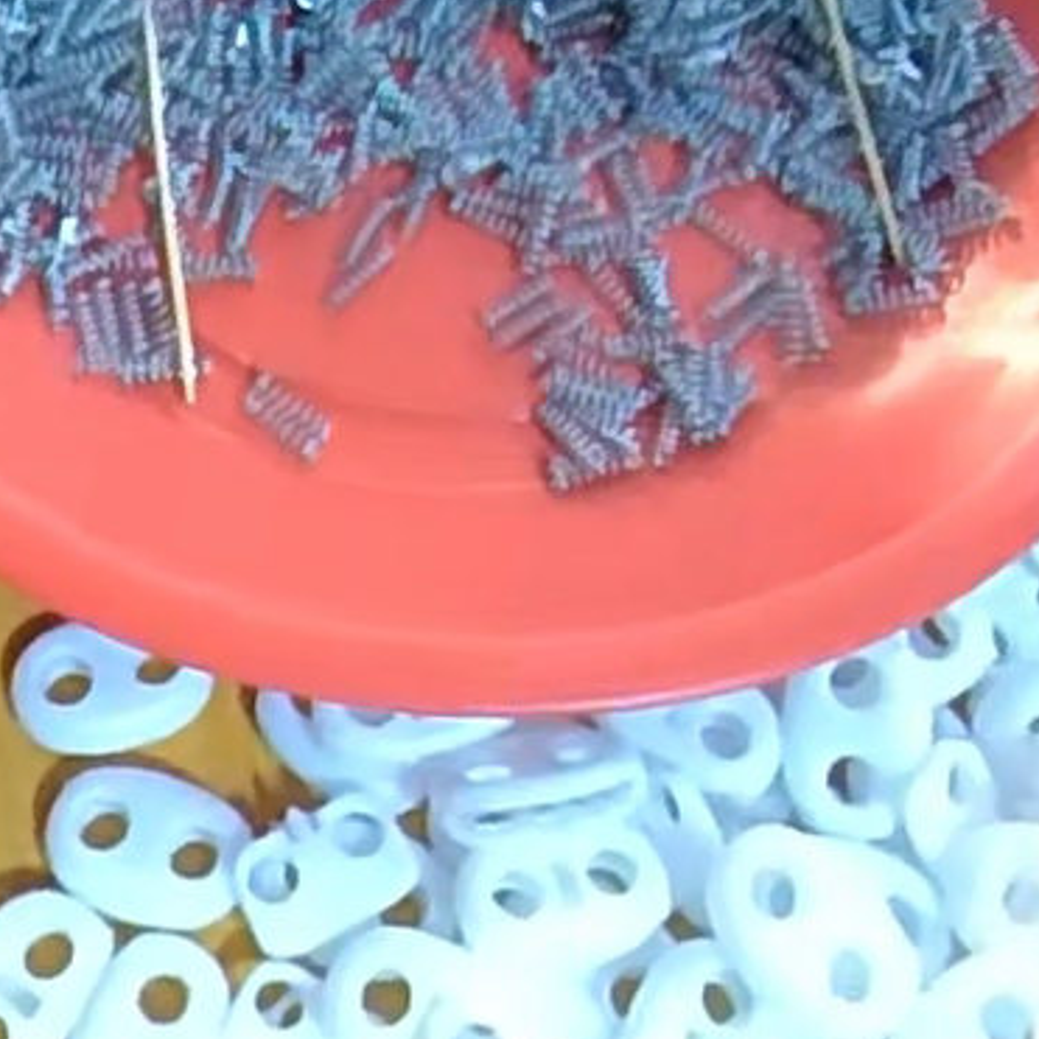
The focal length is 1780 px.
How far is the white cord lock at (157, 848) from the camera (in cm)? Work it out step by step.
Edge pixels: (42, 840), (249, 840)
True size ≈ 2.2 cm
Apparent size = 249 - 42 = 207 px
Depth = focal length * true size / apparent size = 1780 * 2.2 / 207 = 18.9 cm
